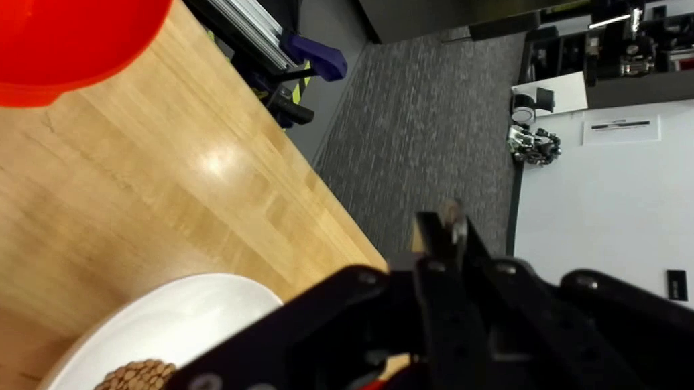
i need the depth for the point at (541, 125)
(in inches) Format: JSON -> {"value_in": 194.9}
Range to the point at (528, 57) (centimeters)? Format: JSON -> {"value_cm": 485.7}
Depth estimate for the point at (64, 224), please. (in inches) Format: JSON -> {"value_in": 9.8}
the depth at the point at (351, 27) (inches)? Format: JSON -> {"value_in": 92.0}
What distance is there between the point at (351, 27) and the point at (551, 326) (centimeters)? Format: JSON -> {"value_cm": 238.7}
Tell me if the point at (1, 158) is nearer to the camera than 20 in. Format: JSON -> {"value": true}
